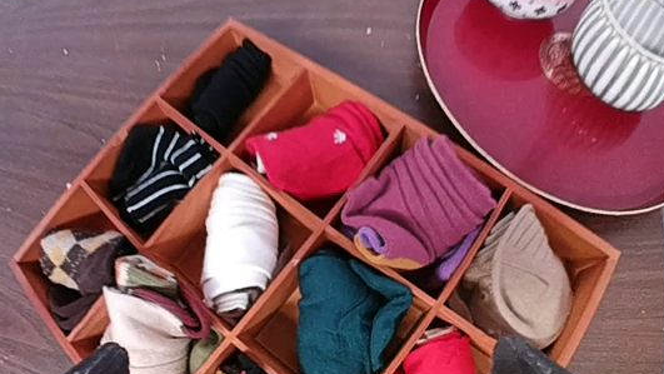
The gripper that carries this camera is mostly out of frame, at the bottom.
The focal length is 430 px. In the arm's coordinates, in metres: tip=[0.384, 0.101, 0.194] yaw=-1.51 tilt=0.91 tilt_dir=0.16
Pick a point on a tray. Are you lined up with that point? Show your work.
Tray: at (301, 90)
Where the gripper would land if lowered straight down: (345, 362)
Offset right in the image: about -0.023 m
Offset up in the image: about 0.191 m
Image right, in the arm's axes = (cos(yaw), sin(yaw)) = (cos(-1.51), sin(-1.51)) = (0.061, -0.998)
Image up, in the arm's axes = (-sin(yaw), cos(yaw)) = (0.998, 0.061)
Move = offset right * image right + offset up * image up = -0.023 * (0.061, -0.998) + 0.191 * (0.998, 0.061) = (0.189, 0.035) m
Goal = tip + move = (0.384, 0.101) + (0.189, 0.035) = (0.573, 0.136) m
Distance to move = sqrt(0.189^2 + 0.035^2) = 0.192 m
Lined up (within 0.02 m)? 0.192 >= 0.02, so no
